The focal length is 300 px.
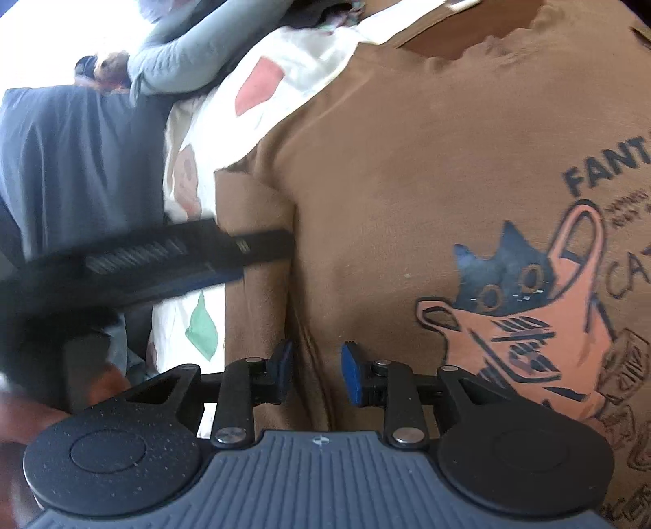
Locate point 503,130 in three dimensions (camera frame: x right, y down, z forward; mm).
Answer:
(92, -77, 124)

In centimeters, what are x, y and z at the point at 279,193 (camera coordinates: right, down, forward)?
(-3.6, -6.7, 23.4)

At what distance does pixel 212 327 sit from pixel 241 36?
1.157ft

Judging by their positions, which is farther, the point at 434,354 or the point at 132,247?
the point at 434,354

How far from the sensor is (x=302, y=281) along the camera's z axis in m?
0.199

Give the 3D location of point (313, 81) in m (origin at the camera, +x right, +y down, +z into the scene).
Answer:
(-0.012, -0.193, 0.255)

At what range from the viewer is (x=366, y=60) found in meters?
0.204

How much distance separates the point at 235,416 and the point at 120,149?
0.468m

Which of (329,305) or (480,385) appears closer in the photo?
(480,385)

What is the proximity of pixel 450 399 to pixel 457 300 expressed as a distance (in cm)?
6.3

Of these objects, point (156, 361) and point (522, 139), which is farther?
point (156, 361)

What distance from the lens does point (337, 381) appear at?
16.3 centimetres

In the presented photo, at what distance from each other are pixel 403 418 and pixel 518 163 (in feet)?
0.414

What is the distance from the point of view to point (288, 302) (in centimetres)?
20.4

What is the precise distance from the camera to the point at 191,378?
0.268 ft

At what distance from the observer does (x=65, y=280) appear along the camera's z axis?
7.1 centimetres

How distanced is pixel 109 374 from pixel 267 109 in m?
0.271

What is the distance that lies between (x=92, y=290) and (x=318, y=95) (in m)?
0.247

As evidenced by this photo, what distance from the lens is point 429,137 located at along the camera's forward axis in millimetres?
157

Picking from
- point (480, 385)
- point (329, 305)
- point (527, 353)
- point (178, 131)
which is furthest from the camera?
point (178, 131)

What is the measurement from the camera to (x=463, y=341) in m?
0.122

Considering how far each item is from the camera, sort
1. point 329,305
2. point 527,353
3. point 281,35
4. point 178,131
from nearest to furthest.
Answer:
point 527,353 → point 329,305 → point 281,35 → point 178,131

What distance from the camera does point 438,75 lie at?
0.528 feet
